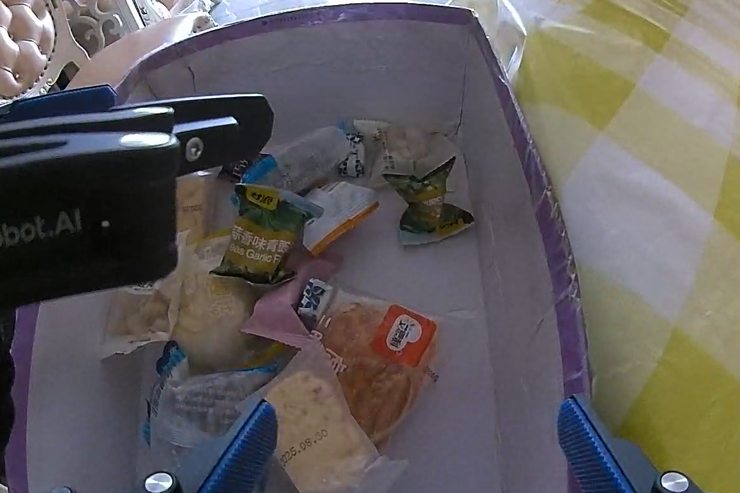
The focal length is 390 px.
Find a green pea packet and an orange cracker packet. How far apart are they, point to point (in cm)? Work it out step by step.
Green pea packet: at (261, 243), depth ≈ 20.7 cm
Orange cracker packet: at (380, 359), depth ≈ 19.4 cm
Difference across the image ≈ 9.2 cm
Depth difference = 20.7 - 19.4 = 1.3 cm
Straight-line distance = sqrt(difference across the image^2 + depth difference^2) = sqrt(9.2^2 + 1.3^2) = 9.3 cm
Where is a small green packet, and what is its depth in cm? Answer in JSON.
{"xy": [431, 206], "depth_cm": 24.3}
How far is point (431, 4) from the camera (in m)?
0.201
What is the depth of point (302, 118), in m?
0.281
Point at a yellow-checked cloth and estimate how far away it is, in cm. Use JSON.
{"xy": [705, 192], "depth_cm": 12.7}
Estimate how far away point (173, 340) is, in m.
0.197
